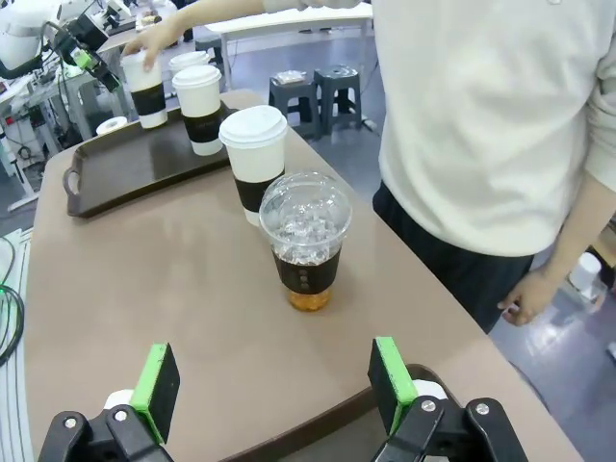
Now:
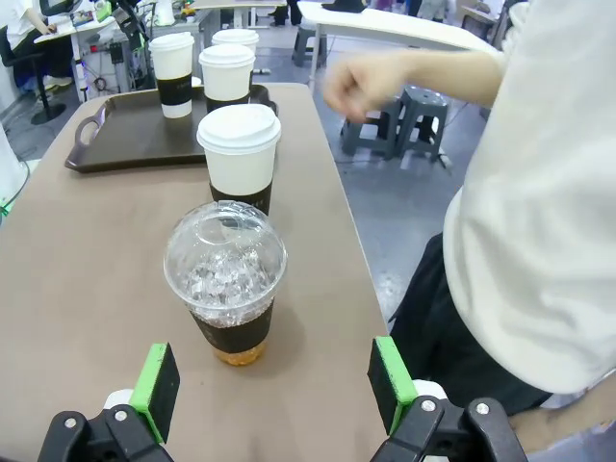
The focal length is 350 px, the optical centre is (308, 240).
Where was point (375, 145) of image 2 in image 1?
[302, 130]
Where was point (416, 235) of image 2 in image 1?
[367, 197]
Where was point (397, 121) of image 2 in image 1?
[316, 102]
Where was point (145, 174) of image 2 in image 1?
[150, 199]
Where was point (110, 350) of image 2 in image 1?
[200, 344]
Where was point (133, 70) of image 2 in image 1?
[52, 130]
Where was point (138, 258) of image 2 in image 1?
[184, 264]
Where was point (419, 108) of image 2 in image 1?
[333, 84]
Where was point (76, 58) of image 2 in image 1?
[1, 132]
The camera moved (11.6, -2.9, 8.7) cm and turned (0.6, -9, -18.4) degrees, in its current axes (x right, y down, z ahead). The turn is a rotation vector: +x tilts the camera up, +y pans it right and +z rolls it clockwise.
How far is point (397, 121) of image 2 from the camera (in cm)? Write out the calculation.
Same point in image 1: (316, 102)
Lens distortion: too large to triangulate
Depth by eye: about 209.3 cm
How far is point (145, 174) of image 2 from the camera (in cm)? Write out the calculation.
Same point in image 1: (150, 199)
Lens distortion: too large to triangulate
Depth by eye: about 53.4 cm
